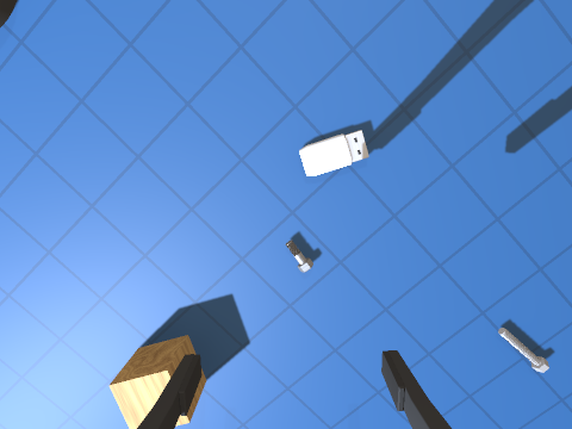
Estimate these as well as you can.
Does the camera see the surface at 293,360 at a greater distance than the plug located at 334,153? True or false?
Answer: True
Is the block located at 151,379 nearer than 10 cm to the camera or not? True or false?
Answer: False
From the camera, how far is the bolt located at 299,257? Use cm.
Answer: I'd estimate 24.1 cm.
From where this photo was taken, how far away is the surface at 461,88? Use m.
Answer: Approximately 0.219 m.
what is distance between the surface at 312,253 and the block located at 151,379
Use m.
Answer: About 0.135 m apart.
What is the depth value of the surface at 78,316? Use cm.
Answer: Roughly 26.8 cm.
